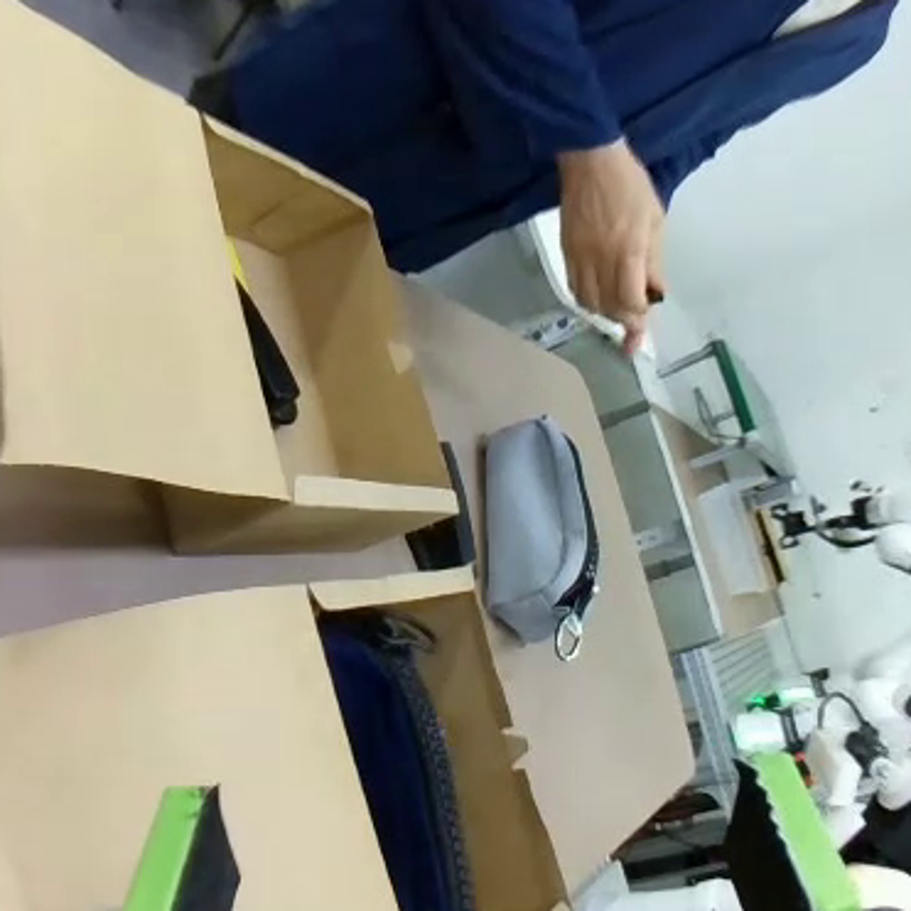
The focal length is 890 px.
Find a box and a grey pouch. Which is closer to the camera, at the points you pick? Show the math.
Box: pixel (111, 192), depth ≈ 35.4 cm
Grey pouch: pixel (543, 548), depth ≈ 76.1 cm
Depths: 35.4 < 76.1
Closer: box
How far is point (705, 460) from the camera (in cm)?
261.9
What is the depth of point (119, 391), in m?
0.324
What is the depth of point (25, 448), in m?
0.259
